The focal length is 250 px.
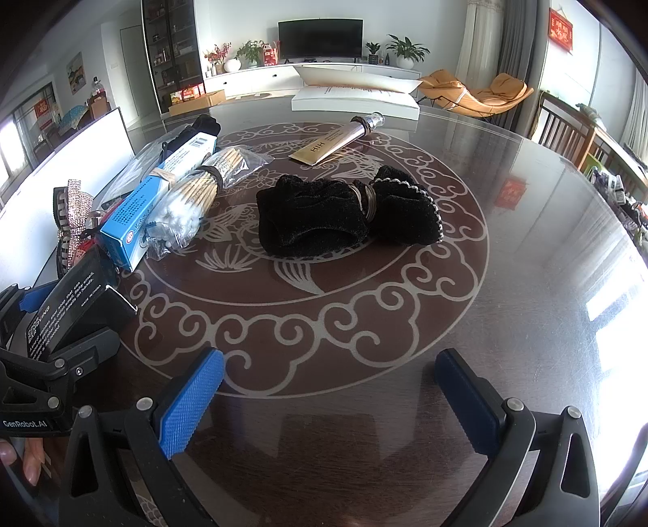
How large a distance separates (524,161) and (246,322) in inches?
17.76

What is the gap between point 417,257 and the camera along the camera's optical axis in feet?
0.492

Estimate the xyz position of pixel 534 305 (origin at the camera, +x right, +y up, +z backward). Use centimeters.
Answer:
(14.3, -1.9, -12.7)

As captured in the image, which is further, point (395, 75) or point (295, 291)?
point (395, 75)

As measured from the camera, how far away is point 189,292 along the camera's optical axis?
0.440 ft

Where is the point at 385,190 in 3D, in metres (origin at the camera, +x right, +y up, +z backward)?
(0.034, 0.051, -0.136)

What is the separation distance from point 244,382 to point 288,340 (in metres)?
0.030

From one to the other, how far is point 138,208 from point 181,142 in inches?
4.98

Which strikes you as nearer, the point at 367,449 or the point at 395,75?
the point at 367,449

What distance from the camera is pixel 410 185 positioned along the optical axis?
0.132 meters

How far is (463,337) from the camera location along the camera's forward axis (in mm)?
118

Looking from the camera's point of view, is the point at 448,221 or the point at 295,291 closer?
the point at 295,291

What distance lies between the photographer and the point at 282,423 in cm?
9.5

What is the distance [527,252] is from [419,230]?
0.112m

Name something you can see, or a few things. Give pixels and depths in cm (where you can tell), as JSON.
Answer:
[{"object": "round patterned glass table", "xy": [527, 243]}, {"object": "gold tube", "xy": [336, 141], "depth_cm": 22.9}, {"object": "open white box", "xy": [356, 97], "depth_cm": 31.3}]

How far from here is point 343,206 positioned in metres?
0.128

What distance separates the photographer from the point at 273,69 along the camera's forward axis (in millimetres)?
1883

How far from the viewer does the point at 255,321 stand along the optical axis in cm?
12.4
